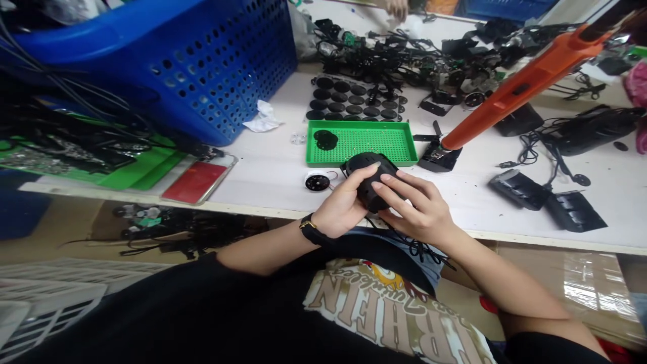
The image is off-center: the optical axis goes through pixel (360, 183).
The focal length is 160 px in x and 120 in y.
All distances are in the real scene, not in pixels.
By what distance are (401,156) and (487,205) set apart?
0.812 feet

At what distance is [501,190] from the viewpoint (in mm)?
370

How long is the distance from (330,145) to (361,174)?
21.0cm

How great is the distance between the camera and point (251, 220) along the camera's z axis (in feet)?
2.50

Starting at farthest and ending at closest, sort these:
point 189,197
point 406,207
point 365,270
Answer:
point 189,197 > point 365,270 > point 406,207

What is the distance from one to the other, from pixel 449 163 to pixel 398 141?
139 millimetres

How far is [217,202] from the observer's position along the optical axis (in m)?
0.32

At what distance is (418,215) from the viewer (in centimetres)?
18.6

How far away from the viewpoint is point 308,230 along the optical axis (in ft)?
0.67

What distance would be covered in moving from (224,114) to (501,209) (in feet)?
2.10

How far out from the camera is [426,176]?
39.2 centimetres

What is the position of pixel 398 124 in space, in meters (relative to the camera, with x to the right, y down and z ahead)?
(0.097, -0.201, 0.421)

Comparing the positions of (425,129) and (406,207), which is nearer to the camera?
(406,207)

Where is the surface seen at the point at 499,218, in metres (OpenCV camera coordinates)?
(0.308, 0.104, 0.361)

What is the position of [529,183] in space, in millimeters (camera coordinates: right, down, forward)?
(385, 1, 371)

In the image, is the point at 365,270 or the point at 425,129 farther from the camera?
the point at 425,129

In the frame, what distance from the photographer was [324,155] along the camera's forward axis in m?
0.38

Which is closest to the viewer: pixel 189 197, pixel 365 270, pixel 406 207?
pixel 406 207

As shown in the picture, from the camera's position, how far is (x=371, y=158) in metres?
0.25

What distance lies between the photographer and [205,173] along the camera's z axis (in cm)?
38.2

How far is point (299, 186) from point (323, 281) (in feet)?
0.76

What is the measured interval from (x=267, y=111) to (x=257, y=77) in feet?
0.28
